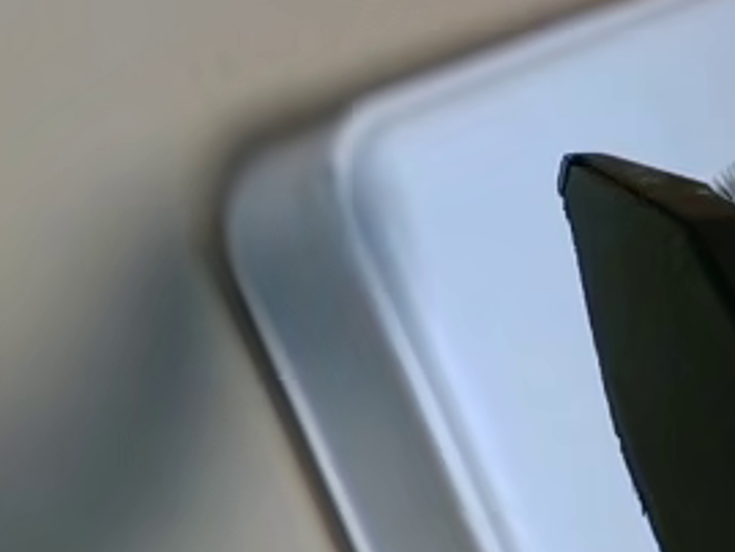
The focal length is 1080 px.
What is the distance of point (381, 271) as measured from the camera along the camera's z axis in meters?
0.156

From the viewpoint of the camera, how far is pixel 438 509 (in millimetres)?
161

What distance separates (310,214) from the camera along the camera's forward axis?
0.158 metres

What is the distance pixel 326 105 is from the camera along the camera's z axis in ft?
0.609

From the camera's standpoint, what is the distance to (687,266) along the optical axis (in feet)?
0.335

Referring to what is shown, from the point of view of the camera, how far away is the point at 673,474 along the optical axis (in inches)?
4.13
